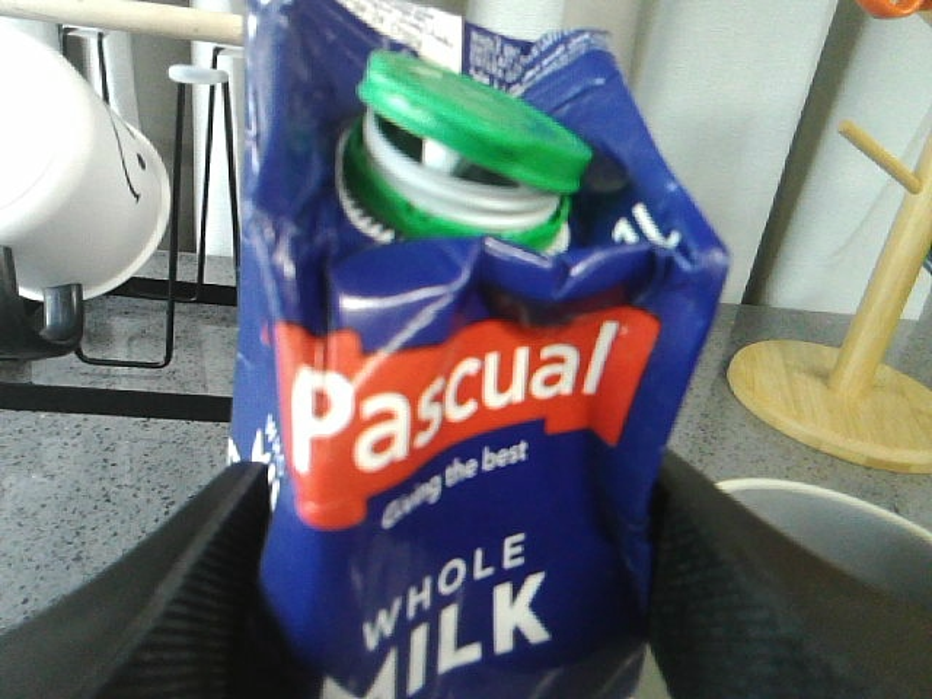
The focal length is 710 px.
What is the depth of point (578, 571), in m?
0.09
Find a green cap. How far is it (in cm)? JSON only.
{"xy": [441, 105], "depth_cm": 7.6}
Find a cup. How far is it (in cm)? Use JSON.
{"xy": [85, 192], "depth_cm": 25.9}
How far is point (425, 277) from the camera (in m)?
0.07
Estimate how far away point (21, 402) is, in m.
0.33
